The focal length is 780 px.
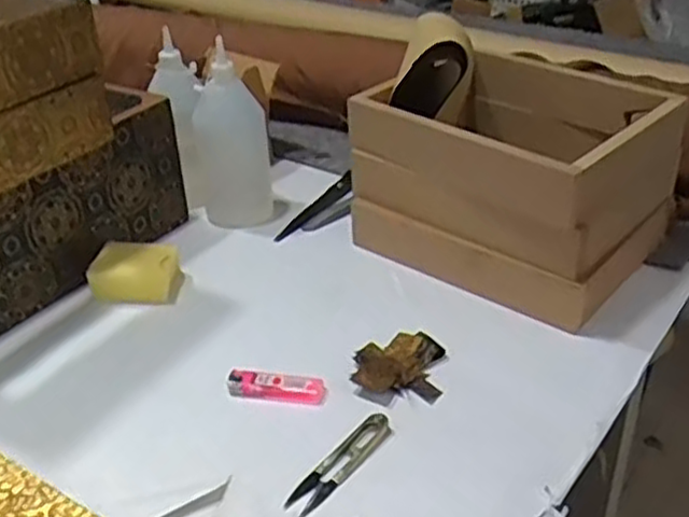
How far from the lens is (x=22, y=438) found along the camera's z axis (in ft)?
1.926

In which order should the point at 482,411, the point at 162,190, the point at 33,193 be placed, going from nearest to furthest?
the point at 482,411 → the point at 33,193 → the point at 162,190

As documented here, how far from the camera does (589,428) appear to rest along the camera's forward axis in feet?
1.877

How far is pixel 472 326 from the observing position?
0.668 metres

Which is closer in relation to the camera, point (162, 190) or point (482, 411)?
point (482, 411)

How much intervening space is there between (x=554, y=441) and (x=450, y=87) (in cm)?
34.3

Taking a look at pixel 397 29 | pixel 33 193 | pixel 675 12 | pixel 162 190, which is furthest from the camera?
pixel 675 12

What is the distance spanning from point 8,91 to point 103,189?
163 mm

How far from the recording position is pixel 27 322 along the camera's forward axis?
71.3cm

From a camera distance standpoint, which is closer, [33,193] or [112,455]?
[112,455]

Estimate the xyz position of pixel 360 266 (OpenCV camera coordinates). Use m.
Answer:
(0.015, 0.008, 0.769)

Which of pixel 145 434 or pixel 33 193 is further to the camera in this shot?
pixel 33 193

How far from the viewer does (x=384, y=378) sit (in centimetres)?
62.1

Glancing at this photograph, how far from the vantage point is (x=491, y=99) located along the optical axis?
32.85 inches

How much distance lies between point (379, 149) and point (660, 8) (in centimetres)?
155.0

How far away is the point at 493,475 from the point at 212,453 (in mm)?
203

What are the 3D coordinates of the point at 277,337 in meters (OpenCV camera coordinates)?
(-0.059, 0.069, 0.684)

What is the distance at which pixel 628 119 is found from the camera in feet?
2.320

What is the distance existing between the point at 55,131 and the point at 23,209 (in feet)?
0.274

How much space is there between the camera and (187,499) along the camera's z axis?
536 mm

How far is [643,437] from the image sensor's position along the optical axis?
151.3 centimetres

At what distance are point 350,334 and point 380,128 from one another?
19.4 cm

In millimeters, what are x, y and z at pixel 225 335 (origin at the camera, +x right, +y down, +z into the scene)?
(-105, 68, 690)
